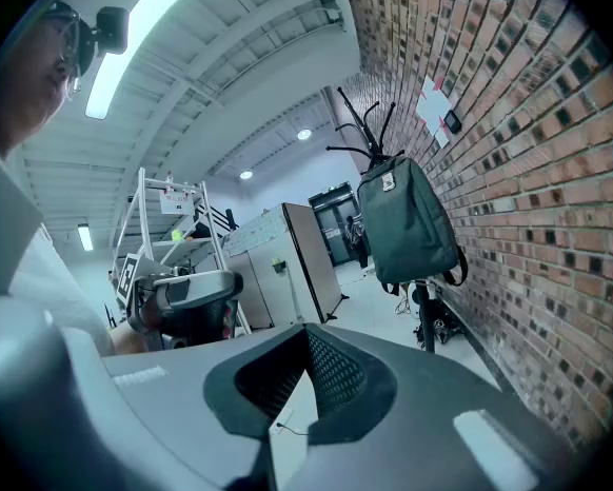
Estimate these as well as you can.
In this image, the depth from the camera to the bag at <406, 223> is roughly 46 cm.
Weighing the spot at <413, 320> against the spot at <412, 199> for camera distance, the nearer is the spot at <412, 199>.
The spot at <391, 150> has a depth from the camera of 149 cm.
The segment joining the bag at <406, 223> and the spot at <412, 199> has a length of 8 cm.
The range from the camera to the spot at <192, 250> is 135 cm.
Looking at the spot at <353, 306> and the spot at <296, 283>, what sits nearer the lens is the spot at <296, 283>.
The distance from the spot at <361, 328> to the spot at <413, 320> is 61 cm.
